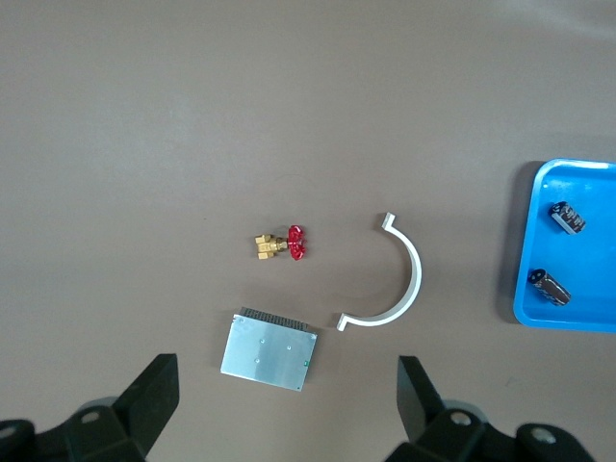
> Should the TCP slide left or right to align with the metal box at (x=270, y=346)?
Left.
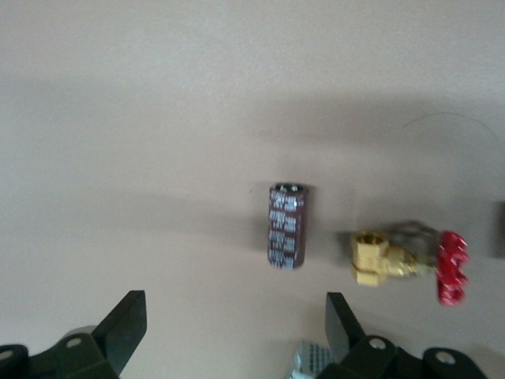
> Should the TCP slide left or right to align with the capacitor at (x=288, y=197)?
Right.
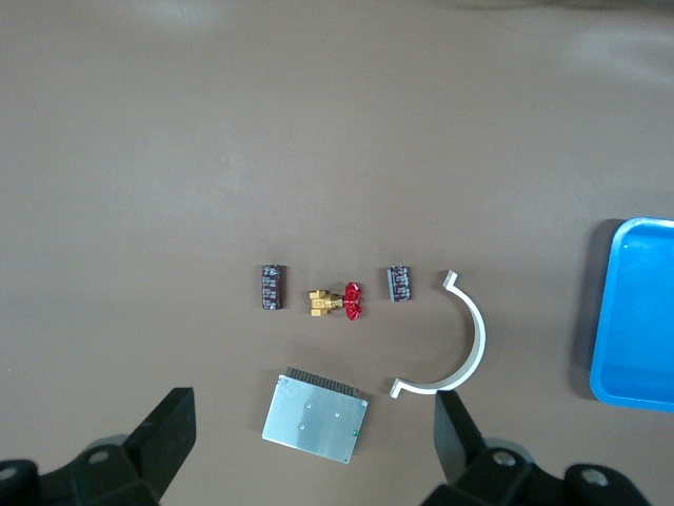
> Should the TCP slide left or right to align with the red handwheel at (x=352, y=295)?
Right.
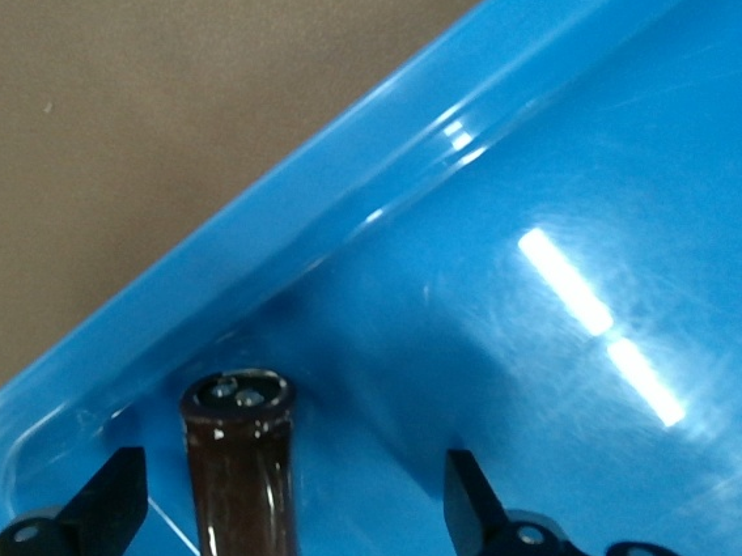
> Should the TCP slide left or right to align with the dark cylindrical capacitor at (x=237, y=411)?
Left.
